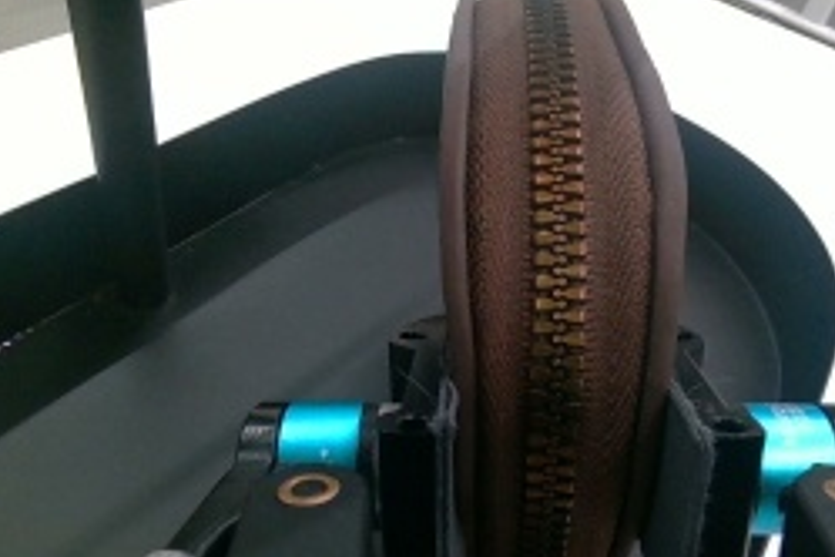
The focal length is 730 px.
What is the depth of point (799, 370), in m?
0.19
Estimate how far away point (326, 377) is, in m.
0.17
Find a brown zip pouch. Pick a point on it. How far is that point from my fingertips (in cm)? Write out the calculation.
Where the fingertips would meet: pixel (542, 413), depth: about 11.2 cm
Brown zip pouch: pixel (561, 156), depth: about 8.0 cm
Forward = object depth - fingertip depth = 8.0 - 11.2 = -3.2 cm
Right of the fingertips: about -0.1 cm
Down from the fingertips: about -3.0 cm
Distance = sqrt(forward^2 + right^2 + down^2) = sqrt((-3.2)^2 + (-0.1)^2 + (-3.0)^2) = 4.4 cm
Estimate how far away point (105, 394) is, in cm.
15.5
